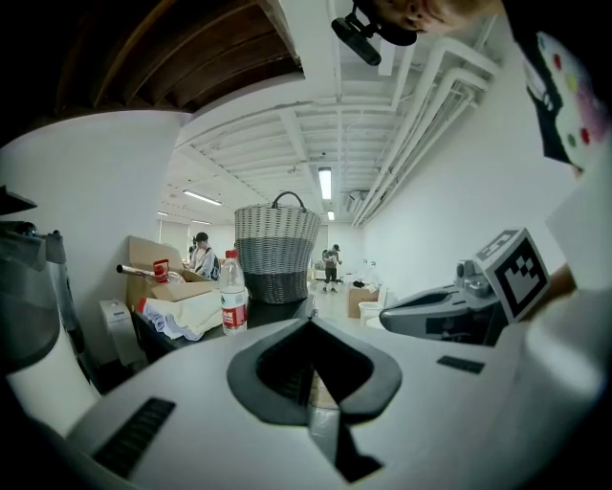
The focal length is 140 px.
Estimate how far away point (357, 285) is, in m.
2.941
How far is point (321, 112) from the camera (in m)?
1.283
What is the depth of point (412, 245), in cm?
183.9
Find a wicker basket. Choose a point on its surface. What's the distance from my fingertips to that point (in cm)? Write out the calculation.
Where the fingertips would meet: at (315, 312), depth ≈ 11.0 cm
Wicker basket: at (274, 235), depth ≈ 56.1 cm
Forward = object depth - fingertip depth = 56.1 - 11.0 = 45.1 cm
Right of the fingertips ≈ -13.1 cm
Down from the fingertips ≈ -9.3 cm
Straight-line distance = √(forward² + right² + down²) = √(45.1² + (-13.1)² + (-9.3)²) = 47.9 cm
